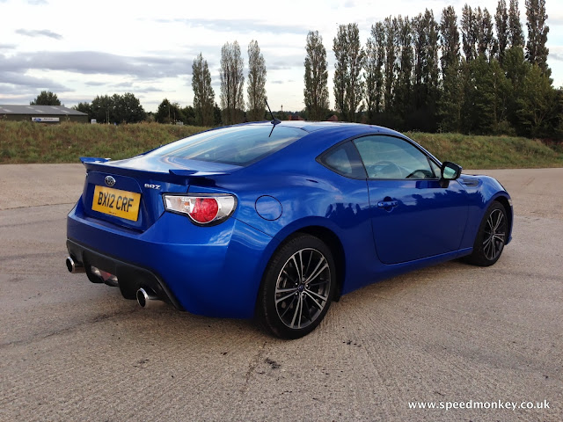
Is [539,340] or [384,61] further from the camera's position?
[384,61]

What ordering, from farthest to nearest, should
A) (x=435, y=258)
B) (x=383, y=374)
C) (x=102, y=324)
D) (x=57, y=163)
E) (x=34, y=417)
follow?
(x=57, y=163)
(x=435, y=258)
(x=102, y=324)
(x=383, y=374)
(x=34, y=417)

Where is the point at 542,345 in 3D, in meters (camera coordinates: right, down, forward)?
(1.64, 0.84, 3.24)

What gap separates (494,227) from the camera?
5.12 meters

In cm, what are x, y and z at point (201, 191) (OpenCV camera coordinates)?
(-45, -11, 288)

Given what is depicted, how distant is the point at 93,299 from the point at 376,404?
95.0 inches

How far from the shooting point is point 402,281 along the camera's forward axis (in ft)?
15.2

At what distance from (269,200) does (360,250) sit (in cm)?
89

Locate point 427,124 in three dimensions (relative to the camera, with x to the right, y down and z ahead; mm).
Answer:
(14545, -8605, 51312)

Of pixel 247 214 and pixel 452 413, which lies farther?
pixel 247 214

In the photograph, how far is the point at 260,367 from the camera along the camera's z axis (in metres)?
2.91

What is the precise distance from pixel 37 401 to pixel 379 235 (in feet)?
7.75

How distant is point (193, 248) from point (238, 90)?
48.0 meters

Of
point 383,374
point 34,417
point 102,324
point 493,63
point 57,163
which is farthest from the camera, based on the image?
point 493,63

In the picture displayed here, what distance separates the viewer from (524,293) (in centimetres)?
433

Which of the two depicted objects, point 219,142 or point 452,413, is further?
point 219,142

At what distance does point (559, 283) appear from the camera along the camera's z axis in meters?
4.58

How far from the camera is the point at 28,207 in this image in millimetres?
8414

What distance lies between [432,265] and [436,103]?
47.7m

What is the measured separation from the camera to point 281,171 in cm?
324

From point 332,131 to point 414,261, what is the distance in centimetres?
125

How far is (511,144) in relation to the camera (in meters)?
31.5

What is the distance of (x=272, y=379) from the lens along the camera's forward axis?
9.09 ft
